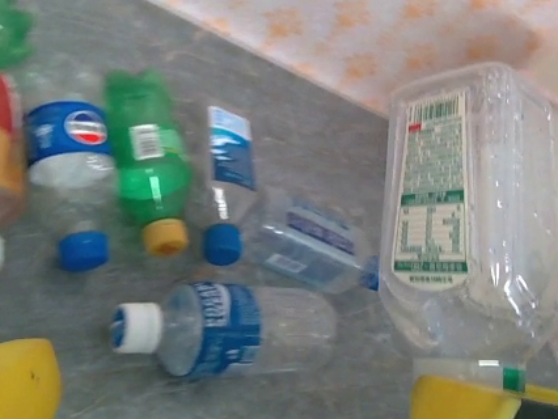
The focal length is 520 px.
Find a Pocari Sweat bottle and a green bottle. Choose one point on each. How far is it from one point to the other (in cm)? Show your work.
Pocari Sweat bottle: at (68, 155), depth ≈ 34.3 cm
Green bottle: at (147, 145), depth ≈ 38.4 cm
Gap in the image plane ≈ 4.2 cm
Depth gap = 38.4 − 34.3 = 4.1 cm
Straight-line distance = √(gap in the image plane² + depth gap²) = √(4.2² + 4.1²) = 5.9 cm
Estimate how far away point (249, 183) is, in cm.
43.6
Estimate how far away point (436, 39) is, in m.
0.76
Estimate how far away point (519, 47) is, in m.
0.80
